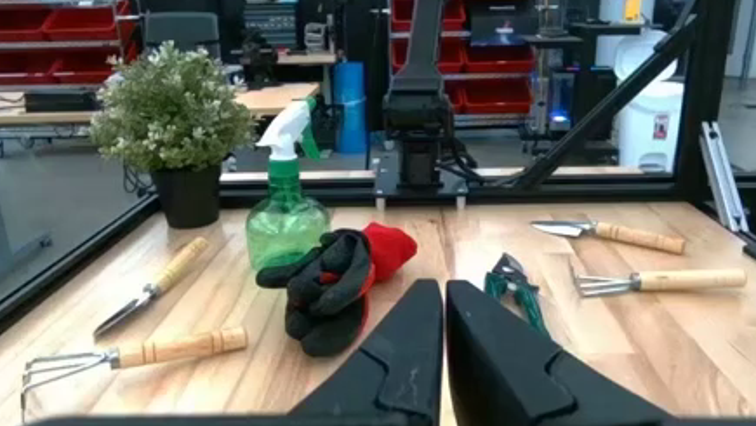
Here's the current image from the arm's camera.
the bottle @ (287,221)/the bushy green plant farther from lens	the bushy green plant
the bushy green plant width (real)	154 millimeters
